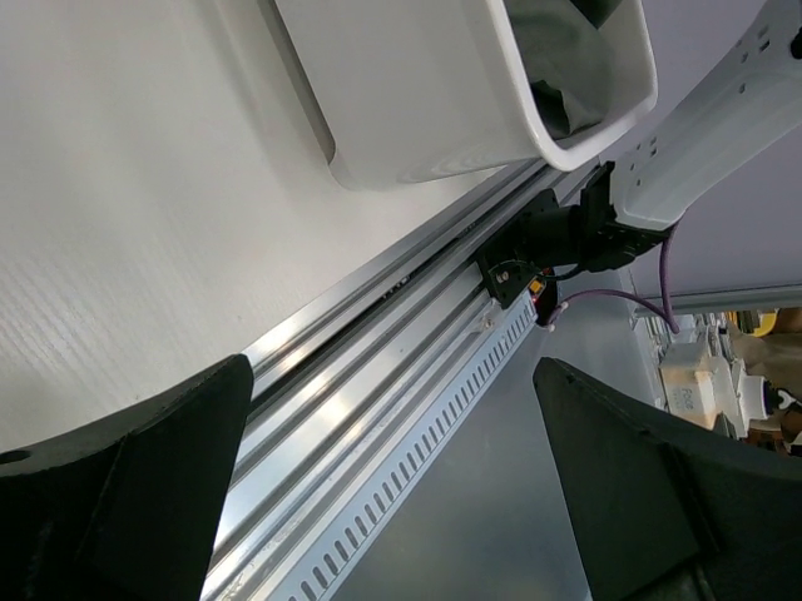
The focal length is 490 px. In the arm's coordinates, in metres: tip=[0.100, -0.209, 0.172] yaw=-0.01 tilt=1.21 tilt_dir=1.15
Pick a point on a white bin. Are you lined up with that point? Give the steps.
White bin: pixel (419, 82)
Where the gripper would land if lowered vertically: (171, 373)
Offset right in the image ≈ 0.072 m
Offset up in the image ≈ 0.158 m
Image right, in the arm's axes = (cos(yaw), sin(yaw)) = (cos(-0.01), sin(-0.01)) = (1.000, -0.010)
Image up, in the arm's axes = (-sin(yaw), cos(yaw)) = (0.010, 1.000)
Move = offset right × image right + offset up × image up = 0.072 × (1.000, -0.010) + 0.158 × (0.010, 1.000) = (0.074, 0.157) m
Goal = tip + move = (0.100, -0.209) + (0.074, 0.157) = (0.174, -0.052) m
Distance to move = √(0.074² + 0.157²) = 0.174 m
Lined up (within 0.02 m)? 0.174 ≥ 0.02, so no
